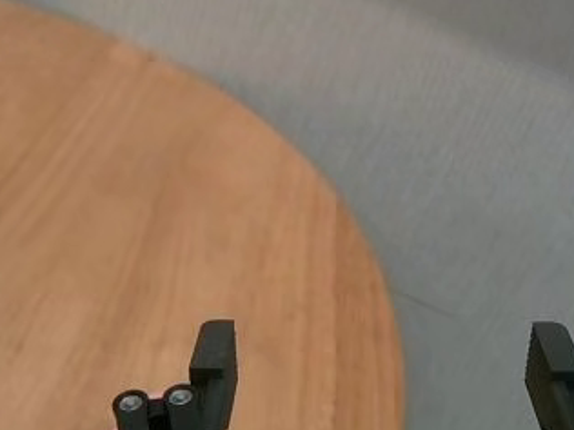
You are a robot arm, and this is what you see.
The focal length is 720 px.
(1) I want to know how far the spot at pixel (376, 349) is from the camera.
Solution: 0.383 m
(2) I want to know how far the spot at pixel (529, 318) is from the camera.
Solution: 0.596 m
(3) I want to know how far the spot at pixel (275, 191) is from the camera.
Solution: 0.478 m
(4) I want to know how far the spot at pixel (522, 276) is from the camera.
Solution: 0.581 m
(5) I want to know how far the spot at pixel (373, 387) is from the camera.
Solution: 0.359 m
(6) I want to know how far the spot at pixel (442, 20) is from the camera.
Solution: 0.505 m
